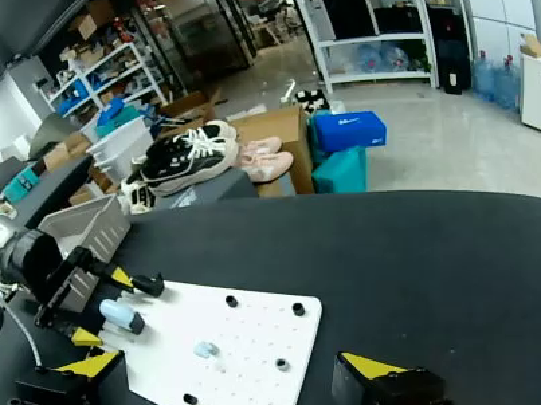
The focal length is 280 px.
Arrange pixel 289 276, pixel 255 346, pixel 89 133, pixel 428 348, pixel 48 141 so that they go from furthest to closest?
1. pixel 48 141
2. pixel 89 133
3. pixel 289 276
4. pixel 255 346
5. pixel 428 348

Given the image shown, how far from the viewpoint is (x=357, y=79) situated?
2.730m

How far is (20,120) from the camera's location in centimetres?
330.3

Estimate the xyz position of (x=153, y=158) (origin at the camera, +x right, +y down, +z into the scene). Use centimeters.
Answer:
(-35.9, -14.7, 83.0)

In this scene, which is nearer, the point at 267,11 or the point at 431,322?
the point at 431,322

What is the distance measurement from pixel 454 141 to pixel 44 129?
15.858ft

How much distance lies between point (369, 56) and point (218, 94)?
5.407ft

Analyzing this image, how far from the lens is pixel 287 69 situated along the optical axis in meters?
4.091

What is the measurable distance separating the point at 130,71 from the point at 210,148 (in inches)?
125.30

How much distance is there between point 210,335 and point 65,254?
0.528 metres

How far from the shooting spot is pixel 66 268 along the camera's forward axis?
12.16 inches

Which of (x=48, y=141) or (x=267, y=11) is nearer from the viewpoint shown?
(x=48, y=141)

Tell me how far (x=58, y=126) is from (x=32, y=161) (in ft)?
2.152

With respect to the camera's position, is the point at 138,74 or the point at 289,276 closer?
the point at 289,276

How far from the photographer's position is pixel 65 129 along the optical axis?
3318 millimetres

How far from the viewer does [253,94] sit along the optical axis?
3562 mm

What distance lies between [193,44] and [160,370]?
5191 millimetres

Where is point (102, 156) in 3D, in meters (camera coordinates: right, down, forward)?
(-1.079, -0.348, 1.616)

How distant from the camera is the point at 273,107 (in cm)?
294.2

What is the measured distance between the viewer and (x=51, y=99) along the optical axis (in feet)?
11.815

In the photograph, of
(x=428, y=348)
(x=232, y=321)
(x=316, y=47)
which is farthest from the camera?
(x=316, y=47)

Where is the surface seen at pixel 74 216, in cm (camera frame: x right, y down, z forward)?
(-46.9, 1.7, 56.7)

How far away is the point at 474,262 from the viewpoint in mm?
260
